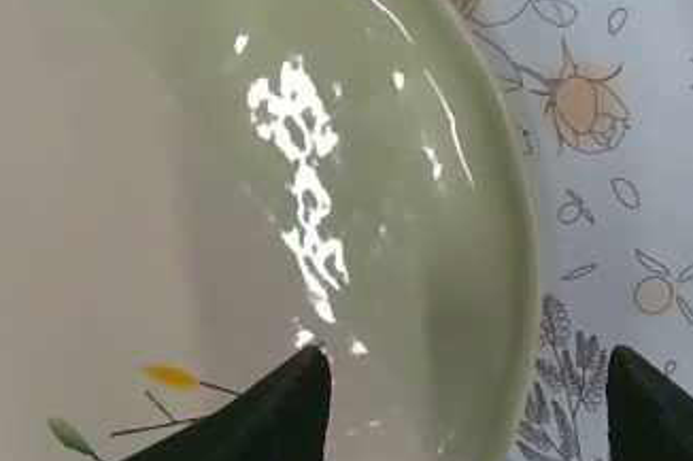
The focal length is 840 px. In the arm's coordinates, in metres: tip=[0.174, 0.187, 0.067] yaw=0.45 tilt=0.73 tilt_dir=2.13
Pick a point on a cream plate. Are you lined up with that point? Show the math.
Cream plate: at (147, 126)
Where the gripper would land, going straight down: (489, 303)
Gap right in the image ≈ -0.085 m
Gap up in the image ≈ 0.042 m
Image right, in the arm's axes = (cos(yaw), sin(yaw)) = (cos(0.45), sin(0.45)) = (0.900, 0.435)
Image up, in the arm's axes = (-sin(yaw), cos(yaw)) = (-0.435, 0.900)
Move = gap right · image right + gap up · image up = -0.085 · (0.900, 0.435) + 0.042 · (-0.435, 0.900) = (-0.095, 0.001) m
New position = tip + move = (0.174, 0.187) + (-0.095, 0.001) = (0.079, 0.188) m
Length of the move = √((-0.095)² + 0.001²) = 0.095 m
Lined up (within 0.02 m)? 0.095 ≥ 0.02, so no
